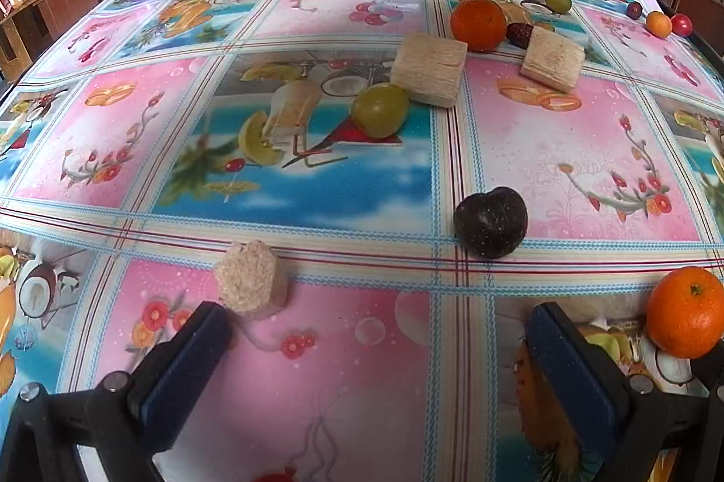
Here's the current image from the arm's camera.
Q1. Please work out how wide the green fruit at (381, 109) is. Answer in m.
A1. The green fruit at (381, 109): about 0.026 metres.

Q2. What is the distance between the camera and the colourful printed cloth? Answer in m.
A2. Its depth is about 0.173 metres.

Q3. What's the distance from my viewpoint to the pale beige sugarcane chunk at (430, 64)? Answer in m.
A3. It's 0.148 metres away.

